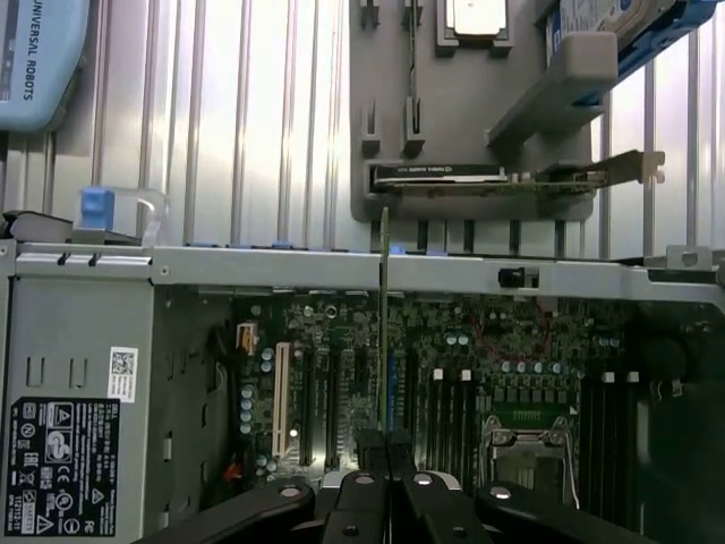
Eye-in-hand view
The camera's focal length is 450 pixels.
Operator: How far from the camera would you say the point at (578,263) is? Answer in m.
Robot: About 0.213 m.
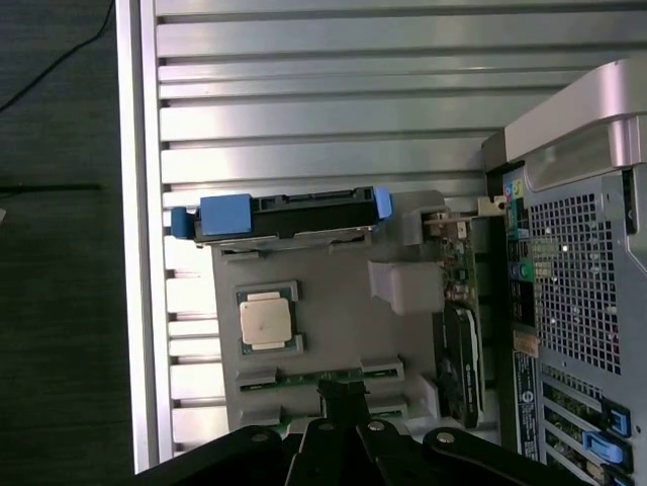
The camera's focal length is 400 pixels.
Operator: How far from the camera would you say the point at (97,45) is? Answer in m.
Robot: About 1.225 m.
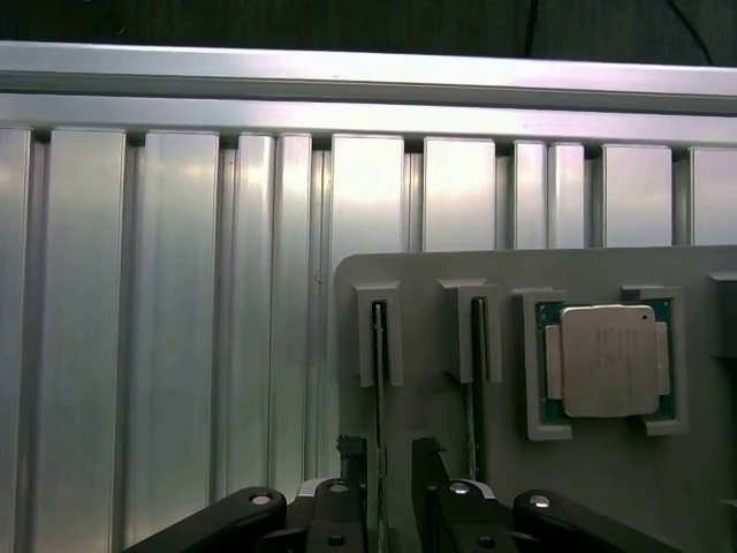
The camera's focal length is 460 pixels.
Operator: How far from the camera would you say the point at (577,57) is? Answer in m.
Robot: About 1.077 m.
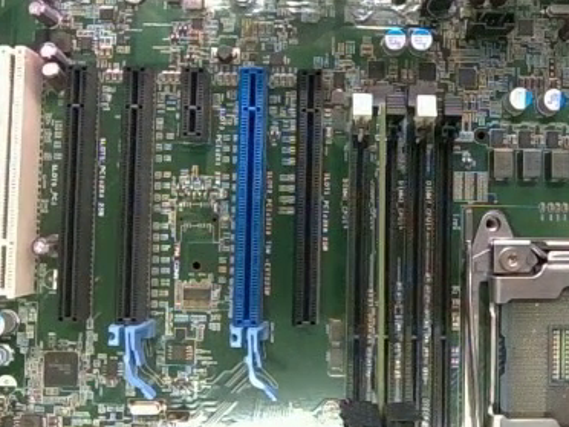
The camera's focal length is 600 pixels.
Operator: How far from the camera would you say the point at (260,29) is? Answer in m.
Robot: About 0.226 m.
